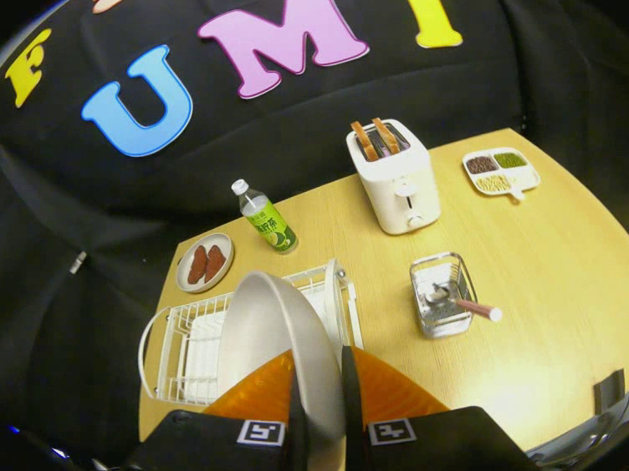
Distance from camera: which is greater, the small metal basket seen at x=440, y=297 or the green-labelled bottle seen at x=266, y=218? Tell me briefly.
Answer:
Looks like the green-labelled bottle.
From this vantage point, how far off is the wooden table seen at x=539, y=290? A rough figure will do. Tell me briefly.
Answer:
Looks like 314 mm.
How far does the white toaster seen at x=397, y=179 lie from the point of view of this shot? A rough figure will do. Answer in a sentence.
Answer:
Its depth is about 410 mm.
